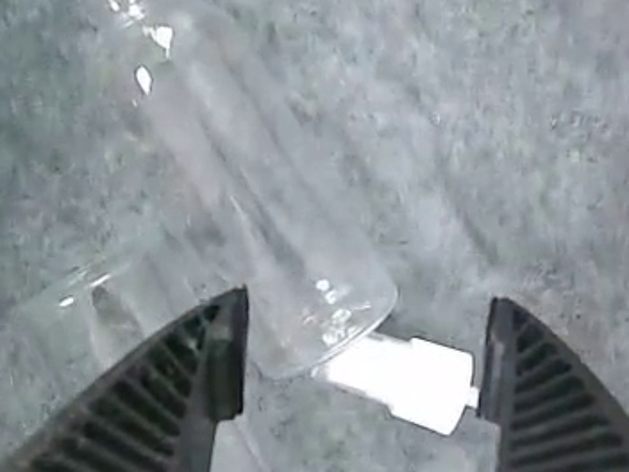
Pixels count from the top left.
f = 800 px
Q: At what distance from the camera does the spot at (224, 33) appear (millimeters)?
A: about 221 mm
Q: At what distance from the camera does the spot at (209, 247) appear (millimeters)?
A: about 230 mm
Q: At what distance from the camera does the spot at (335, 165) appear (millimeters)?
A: about 227 mm
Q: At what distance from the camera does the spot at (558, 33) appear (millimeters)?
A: about 223 mm
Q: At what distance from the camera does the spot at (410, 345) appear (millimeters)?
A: about 229 mm
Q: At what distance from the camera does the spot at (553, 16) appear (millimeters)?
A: about 222 mm
